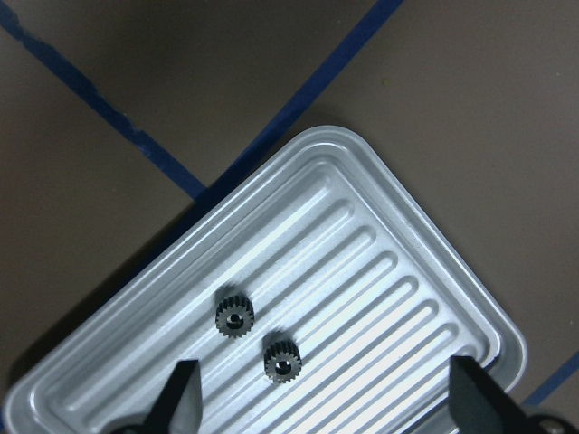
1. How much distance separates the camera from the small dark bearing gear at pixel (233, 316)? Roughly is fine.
about 24 cm
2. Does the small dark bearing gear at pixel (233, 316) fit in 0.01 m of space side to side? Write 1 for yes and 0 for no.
0
